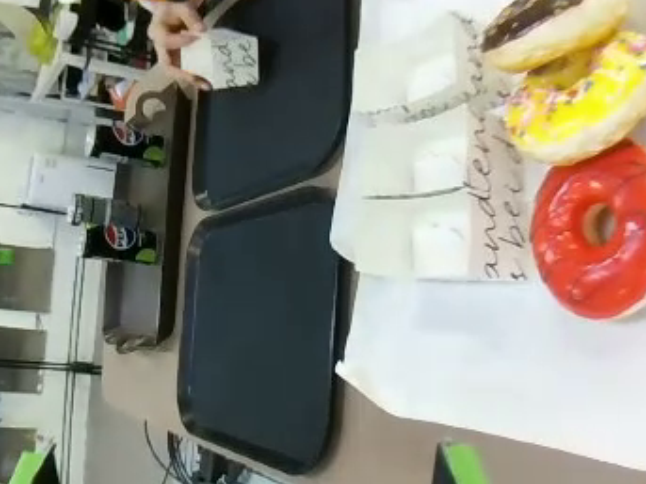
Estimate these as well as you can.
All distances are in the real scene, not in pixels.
The vector from the spot at [466, 264] to the spot at [422, 419] has a length of 113 mm.
The spot at [443, 136] and the spot at [532, 36] sit about 113 mm from each other.
Measured from the camera, the farther of the spot at [383, 334] and the spot at [289, 336] is the spot at [289, 336].
Looking through the camera, the spot at [443, 136] is about 406 mm away.
Of the spot at [532, 36] and the spot at [422, 419], the one farther from the camera is the spot at [422, 419].
When the spot at [618, 277] and the spot at [466, 264] are compared by distance to the camera, the closer is the spot at [618, 277].
The distance from the spot at [289, 336] to the spot at [618, 277] is 334 mm.
